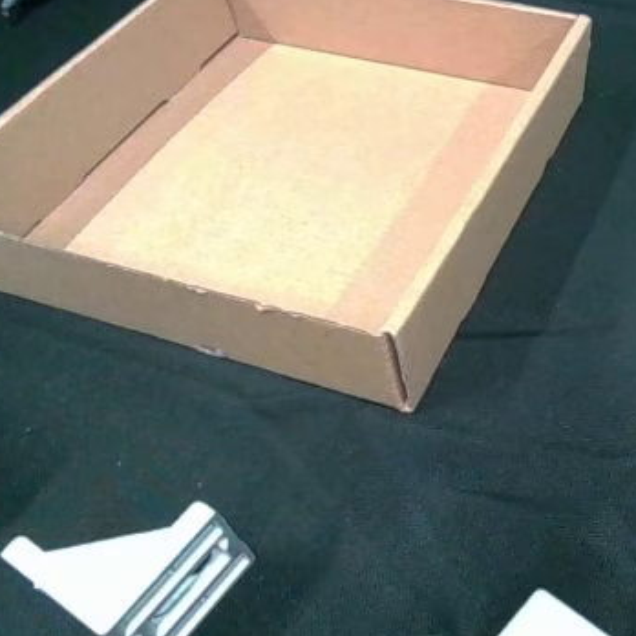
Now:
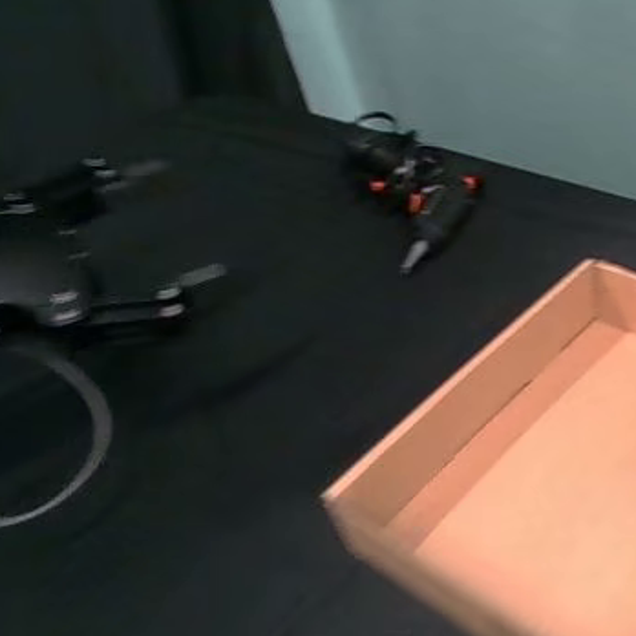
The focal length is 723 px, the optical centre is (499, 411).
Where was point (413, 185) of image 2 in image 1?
out of view
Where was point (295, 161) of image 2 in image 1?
out of view
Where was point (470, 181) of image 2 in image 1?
out of view
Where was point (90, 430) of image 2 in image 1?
out of view
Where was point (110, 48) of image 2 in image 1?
out of view
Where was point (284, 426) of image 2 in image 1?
out of view
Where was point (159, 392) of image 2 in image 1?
out of view
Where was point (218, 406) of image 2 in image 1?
out of view
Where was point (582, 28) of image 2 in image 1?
out of view
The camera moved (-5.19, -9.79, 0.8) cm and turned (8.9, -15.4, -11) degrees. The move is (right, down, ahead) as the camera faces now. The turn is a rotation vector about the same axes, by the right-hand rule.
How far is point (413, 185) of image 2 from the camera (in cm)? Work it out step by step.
In image 1: out of view, so can't triangulate
Depth ≈ 50.5 cm
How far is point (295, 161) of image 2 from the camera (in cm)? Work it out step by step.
In image 1: out of view, so can't triangulate
Depth ≈ 61.3 cm
